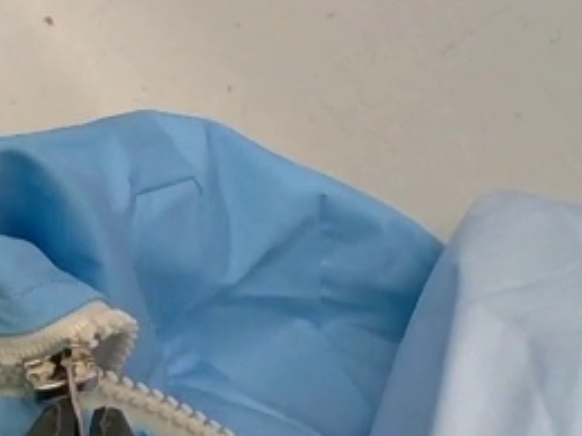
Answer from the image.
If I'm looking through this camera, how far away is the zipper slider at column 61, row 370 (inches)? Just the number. 6
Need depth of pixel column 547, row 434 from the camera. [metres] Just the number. 0.23
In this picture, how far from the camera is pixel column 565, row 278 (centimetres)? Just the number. 27
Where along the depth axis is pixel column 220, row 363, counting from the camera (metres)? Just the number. 0.34
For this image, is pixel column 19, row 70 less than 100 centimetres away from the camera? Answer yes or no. yes
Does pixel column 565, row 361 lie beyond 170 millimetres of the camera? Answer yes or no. yes
